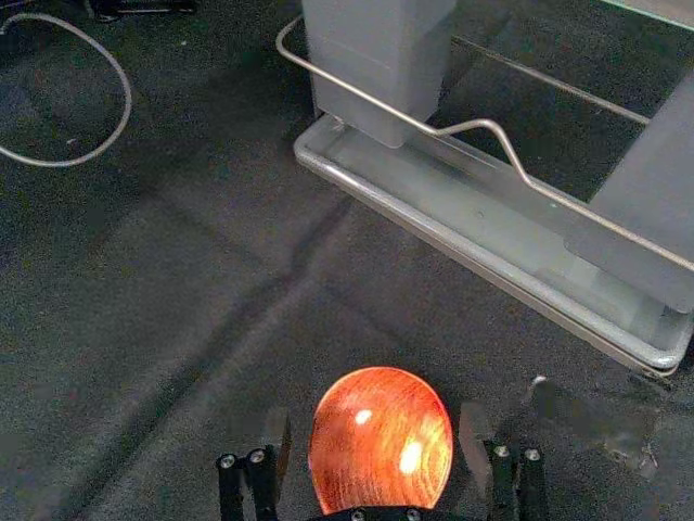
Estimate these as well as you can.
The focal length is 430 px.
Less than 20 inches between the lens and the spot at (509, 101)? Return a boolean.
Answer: True
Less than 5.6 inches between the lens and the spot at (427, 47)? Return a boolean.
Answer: False
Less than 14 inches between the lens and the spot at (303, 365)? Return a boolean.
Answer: True
